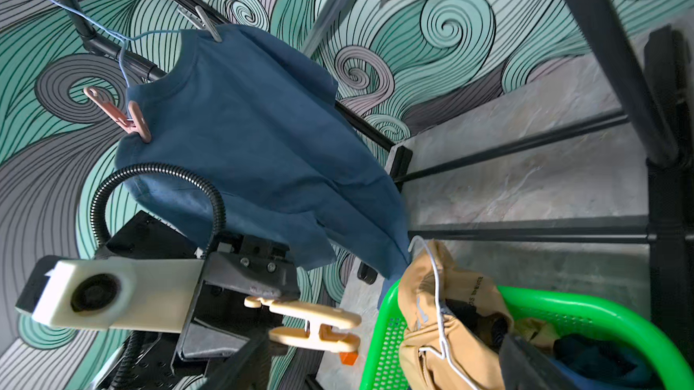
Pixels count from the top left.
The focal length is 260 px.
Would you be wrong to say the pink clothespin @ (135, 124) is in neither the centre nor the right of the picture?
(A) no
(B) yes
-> A
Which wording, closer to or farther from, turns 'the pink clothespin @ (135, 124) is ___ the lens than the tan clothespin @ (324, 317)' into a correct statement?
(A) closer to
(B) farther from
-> B
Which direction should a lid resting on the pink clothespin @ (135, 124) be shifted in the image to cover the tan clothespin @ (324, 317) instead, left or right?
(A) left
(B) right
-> B
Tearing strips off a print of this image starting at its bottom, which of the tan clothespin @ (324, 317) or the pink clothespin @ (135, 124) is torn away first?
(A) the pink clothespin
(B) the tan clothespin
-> B
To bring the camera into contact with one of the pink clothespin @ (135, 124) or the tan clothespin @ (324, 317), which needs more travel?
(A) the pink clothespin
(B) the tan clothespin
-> A
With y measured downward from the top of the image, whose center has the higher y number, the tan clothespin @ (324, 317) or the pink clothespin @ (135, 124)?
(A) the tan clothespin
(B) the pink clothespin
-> A
